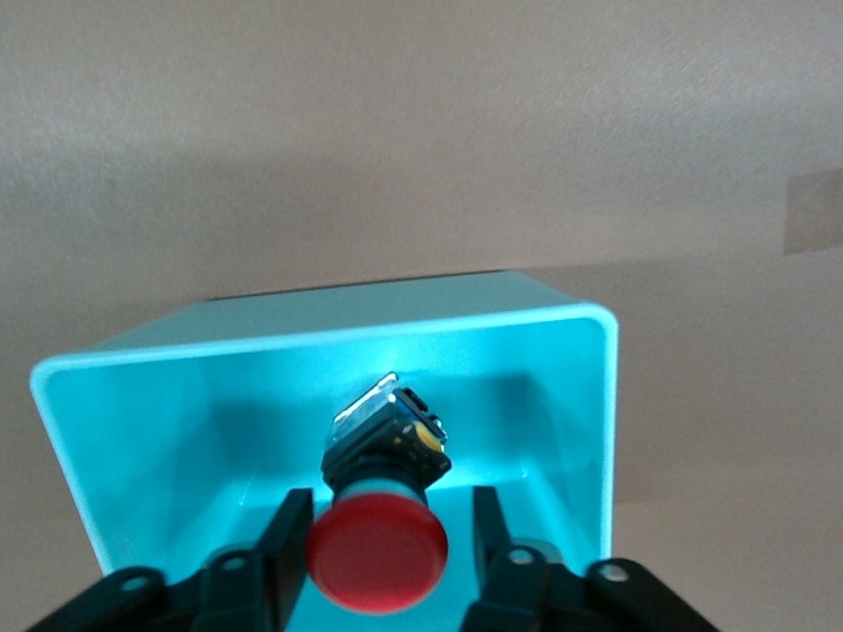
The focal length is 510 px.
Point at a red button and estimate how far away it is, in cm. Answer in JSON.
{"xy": [378, 545], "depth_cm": 12.8}
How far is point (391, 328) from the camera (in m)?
0.125
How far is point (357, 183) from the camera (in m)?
0.179
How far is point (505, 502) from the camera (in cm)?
20.6
